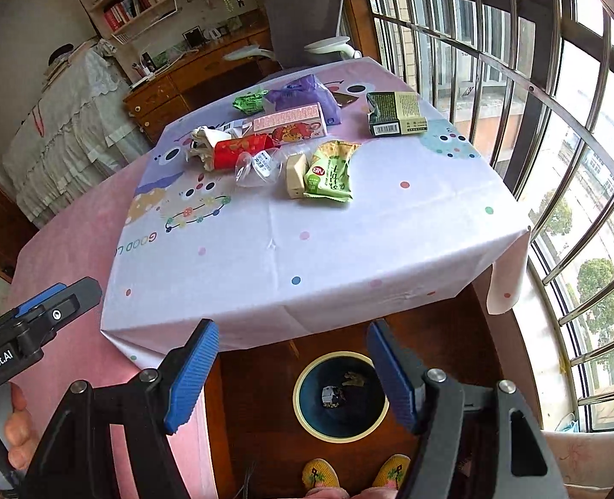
more remote of the spot at pixel (x=518, y=254) and the spot at pixel (x=187, y=99) ... the spot at pixel (x=187, y=99)
farther-by the spot at pixel (x=227, y=42) vs the spot at pixel (x=403, y=389) ... 40.4 inches
the spot at pixel (x=354, y=222) depth ... 12.7 inches
